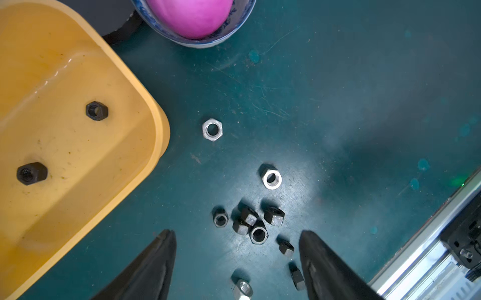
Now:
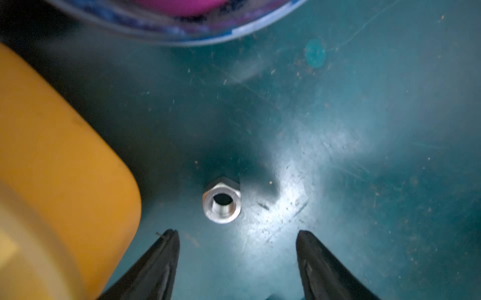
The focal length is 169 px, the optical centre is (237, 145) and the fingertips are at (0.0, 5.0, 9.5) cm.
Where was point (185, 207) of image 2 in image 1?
[193, 135]
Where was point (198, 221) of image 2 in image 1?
[199, 143]
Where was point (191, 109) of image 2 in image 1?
[195, 83]
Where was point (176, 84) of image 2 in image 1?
[188, 71]
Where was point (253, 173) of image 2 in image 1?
[228, 117]
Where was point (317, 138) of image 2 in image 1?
[259, 97]
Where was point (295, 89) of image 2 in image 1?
[246, 73]
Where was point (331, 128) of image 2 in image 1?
[266, 92]
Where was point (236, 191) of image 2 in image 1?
[219, 123]
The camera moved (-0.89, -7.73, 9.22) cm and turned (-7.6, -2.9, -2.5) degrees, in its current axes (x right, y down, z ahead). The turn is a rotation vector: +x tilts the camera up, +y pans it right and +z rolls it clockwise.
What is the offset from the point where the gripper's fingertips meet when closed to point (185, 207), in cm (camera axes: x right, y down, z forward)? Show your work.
Match in image 1: (193, 135)
Lens distortion: small
Corrected for the turn = (193, 135) rotated by (7.6, 2.9, 2.5) degrees = (202, 111)
Parallax in y = 111 - 207 = -96 px
Pixels from centre = 111 - 145 = -34 px
Depth = (focal length × move down - pixels from centre × move ahead) / parallax = (169 × (-7.73) - (-34) × 9.22) / (-96) = (-1306.37 - (-313.48)) / (-96) = -992.89 / (-96) = 10.3 cm
Right of the camera ≈ -3.2 cm
Down from the camera ≈ 3.6 cm
Offset = (right, down, depth) - fingertips = (-3.2, 3.6, 10.3) - (0.0, 5.0, 9.5) = (-3.2, -1.4, 0.8) cm
Would the fingertips close on that exact spot? maybe
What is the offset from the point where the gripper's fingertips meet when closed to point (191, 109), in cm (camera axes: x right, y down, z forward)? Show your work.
Match in image 1: (195, 83)
Lens distortion: small, but non-square pixels can throw off triangulation
Depth by eye ≈ 9.9 cm
Right of the camera ≈ -2.8 cm
Down from the camera ≈ -2.0 cm
Offset = (right, down, depth) - fingertips = (-2.8, -2.0, 9.9) - (0.0, 5.0, 9.5) = (-2.8, -7.0, 0.4) cm
Would the fingertips close on that exact spot? no
